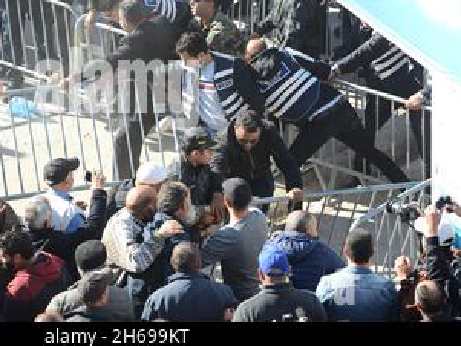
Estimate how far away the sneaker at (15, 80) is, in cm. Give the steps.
Edge pixels: (14, 69), (14, 89)
Physical size across the line of sight ≈ 17.3 cm
Apparent size = 89 - 69 = 20 px
Focal length ≈ 1750 px
Distance = focal length · physical size / apparent size = 1750 · 17.3 / 20 = 1513.8 cm
